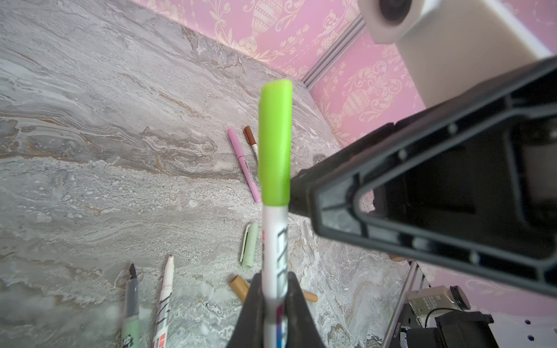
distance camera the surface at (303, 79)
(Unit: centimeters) 80.7 cm.
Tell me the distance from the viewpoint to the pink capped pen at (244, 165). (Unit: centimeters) 33.4 cm.
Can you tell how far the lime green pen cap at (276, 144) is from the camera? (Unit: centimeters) 6.9 cm.
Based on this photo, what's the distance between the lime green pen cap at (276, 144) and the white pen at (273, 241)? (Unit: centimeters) 3.3 cm.
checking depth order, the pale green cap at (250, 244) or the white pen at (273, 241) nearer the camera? The white pen.
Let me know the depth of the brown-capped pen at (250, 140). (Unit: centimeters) 38.1 cm.
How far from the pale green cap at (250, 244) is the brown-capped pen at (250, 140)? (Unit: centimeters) 18.8 cm.
